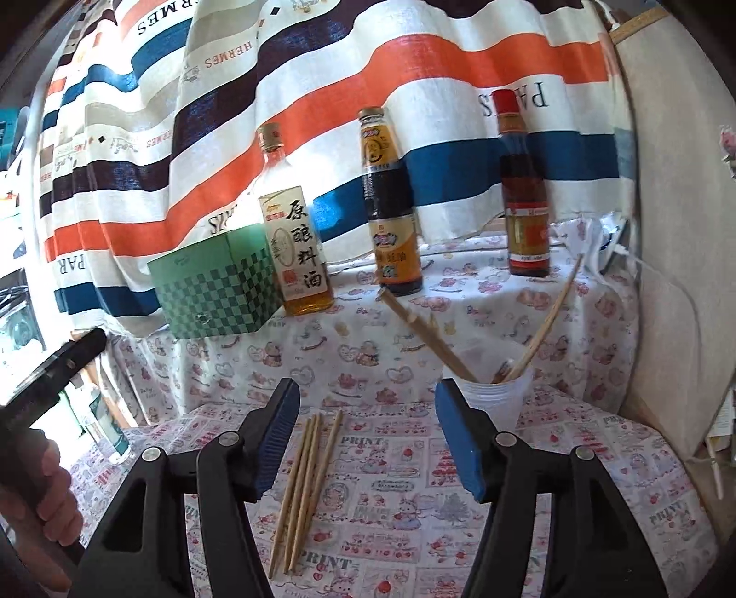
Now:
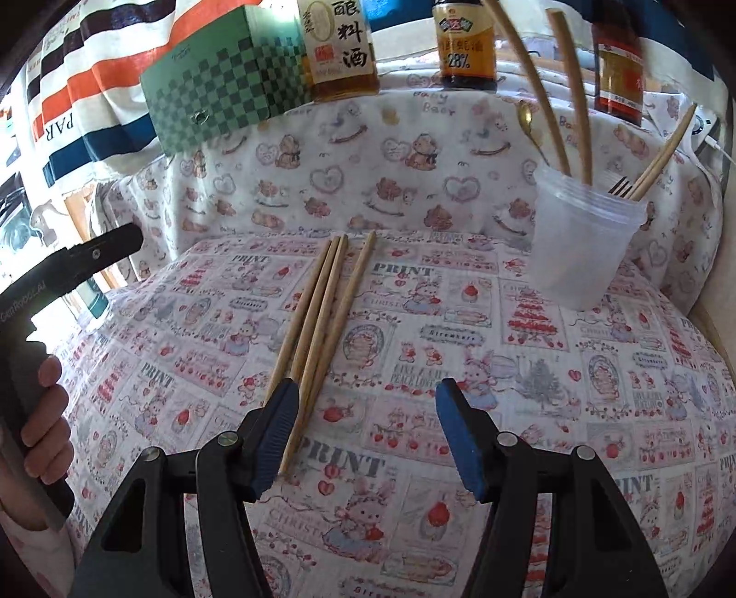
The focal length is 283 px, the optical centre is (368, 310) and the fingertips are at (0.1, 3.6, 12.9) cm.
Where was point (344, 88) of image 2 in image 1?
[307, 302]
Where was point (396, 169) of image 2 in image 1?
[350, 367]
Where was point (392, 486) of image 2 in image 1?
[356, 573]
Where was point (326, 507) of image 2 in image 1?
[319, 586]
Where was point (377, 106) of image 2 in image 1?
[332, 323]
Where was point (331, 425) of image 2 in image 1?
[318, 543]
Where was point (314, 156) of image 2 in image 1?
[291, 359]
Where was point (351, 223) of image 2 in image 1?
[323, 402]
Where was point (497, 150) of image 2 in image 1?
[421, 346]
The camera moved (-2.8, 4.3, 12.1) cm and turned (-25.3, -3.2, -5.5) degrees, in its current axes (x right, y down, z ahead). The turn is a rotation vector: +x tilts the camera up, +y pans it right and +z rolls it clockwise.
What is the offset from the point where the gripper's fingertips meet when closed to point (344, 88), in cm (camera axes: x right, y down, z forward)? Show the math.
Same point in image 1: (307, 302)
Lens distortion: too large to triangulate
Depth by eye ≈ 21.0 cm
Right of the camera ≈ -2.3 cm
Down from the camera ≈ -21.4 cm
Offset = (right, down, depth) - fingertips = (-2.3, -21.4, 21.0) - (0.1, 3.6, 12.9) = (-2.4, -25.0, 8.1) cm
Is that point where the fingertips would close? no
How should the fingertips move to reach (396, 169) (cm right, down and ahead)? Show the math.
Same point in image 1: (350, 367)
Lens distortion: too large to triangulate
Depth by eye ≈ 24.6 cm
Right of the camera ≈ 2.7 cm
Down from the camera ≈ -13.5 cm
Offset = (right, down, depth) - fingertips = (2.7, -13.5, 24.6) - (0.1, 3.6, 12.9) = (2.6, -17.1, 11.7) cm
Is that point where the fingertips would close? no
